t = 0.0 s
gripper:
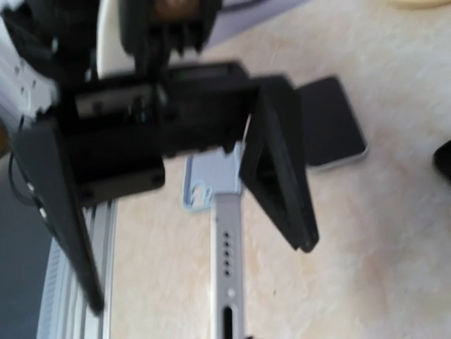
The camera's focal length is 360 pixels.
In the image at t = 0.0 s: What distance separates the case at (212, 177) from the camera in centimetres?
~45.1 centimeters
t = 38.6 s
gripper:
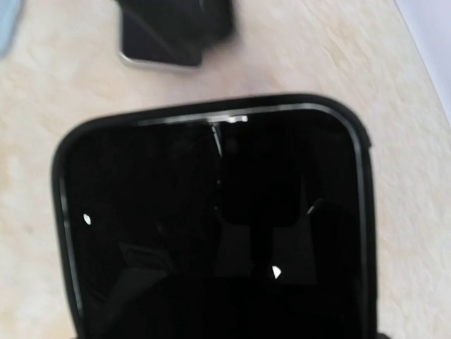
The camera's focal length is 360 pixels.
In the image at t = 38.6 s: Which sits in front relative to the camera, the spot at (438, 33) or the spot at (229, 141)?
the spot at (229, 141)
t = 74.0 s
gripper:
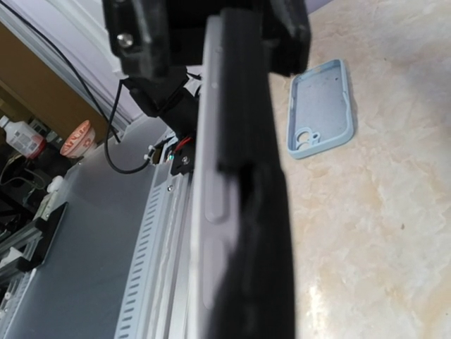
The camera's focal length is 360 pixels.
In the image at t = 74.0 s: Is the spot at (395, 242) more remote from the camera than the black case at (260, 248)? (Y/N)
Y
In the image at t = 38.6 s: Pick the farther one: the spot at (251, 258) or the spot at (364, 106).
the spot at (364, 106)
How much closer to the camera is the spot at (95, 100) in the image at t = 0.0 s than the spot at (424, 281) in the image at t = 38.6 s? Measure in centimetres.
16.9 centimeters
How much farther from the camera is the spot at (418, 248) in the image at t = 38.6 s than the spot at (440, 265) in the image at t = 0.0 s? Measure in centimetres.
6.6 centimeters
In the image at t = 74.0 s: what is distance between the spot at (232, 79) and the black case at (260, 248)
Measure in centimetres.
~3.9 centimeters
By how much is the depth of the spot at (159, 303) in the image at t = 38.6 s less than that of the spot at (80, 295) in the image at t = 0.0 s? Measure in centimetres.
35.4 centimeters
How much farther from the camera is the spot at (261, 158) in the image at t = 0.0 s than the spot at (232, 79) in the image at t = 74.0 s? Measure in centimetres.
11.7 centimeters
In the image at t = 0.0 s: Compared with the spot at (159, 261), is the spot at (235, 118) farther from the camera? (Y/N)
N
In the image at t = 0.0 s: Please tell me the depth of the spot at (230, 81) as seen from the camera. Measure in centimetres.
~17.2 centimeters
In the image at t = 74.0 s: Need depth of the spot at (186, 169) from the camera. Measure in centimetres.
~51.5 centimeters
